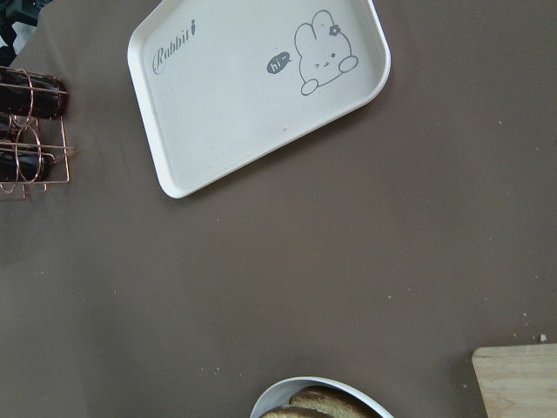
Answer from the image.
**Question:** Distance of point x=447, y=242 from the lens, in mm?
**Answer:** 307 millimetres

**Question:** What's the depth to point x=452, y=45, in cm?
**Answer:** 29.4 centimetres

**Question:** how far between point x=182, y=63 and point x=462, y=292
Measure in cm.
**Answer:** 37.8 centimetres

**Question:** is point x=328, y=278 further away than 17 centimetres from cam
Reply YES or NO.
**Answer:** YES

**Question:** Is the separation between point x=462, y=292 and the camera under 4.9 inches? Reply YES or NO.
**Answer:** NO

